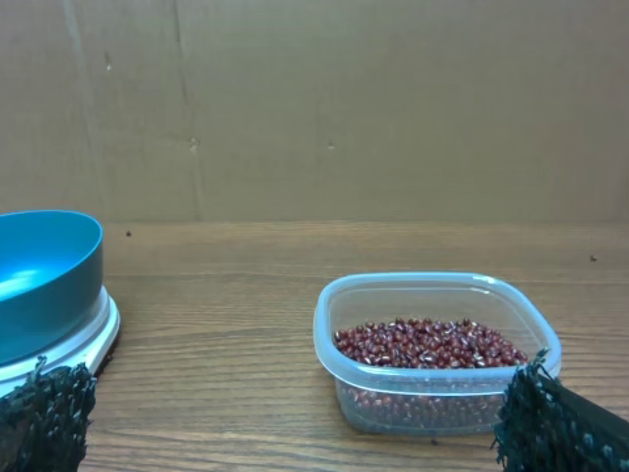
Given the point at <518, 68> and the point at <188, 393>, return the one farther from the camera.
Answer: the point at <518, 68>
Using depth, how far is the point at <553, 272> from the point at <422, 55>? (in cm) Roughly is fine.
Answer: 30 centimeters
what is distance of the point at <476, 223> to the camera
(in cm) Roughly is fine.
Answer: 62 centimeters
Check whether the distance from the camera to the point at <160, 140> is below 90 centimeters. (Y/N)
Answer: Y
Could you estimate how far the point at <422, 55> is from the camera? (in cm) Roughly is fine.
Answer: 53 centimeters
